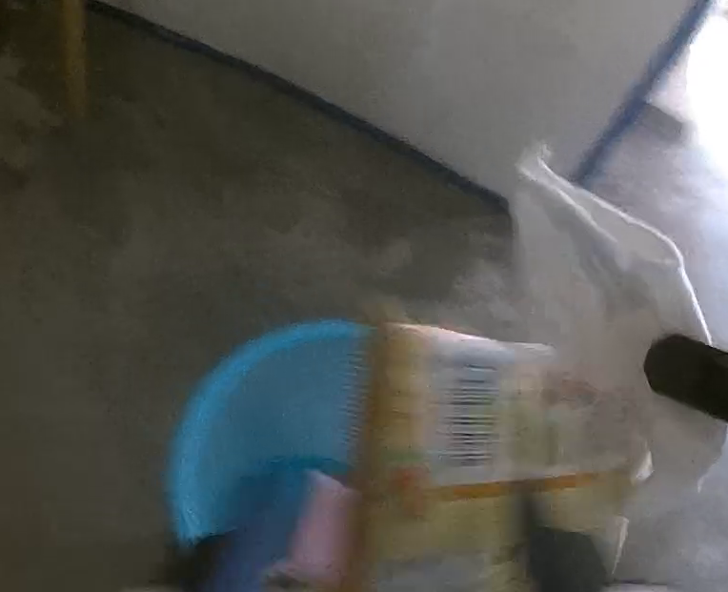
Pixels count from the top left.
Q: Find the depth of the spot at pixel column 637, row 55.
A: around 66.8 cm
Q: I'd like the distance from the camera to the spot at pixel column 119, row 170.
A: around 77.3 cm
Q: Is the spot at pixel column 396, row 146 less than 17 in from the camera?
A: no
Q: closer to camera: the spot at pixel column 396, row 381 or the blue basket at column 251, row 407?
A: the spot at pixel column 396, row 381
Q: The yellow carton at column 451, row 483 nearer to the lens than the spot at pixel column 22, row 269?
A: yes
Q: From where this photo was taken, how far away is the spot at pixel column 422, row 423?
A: around 11.0 cm
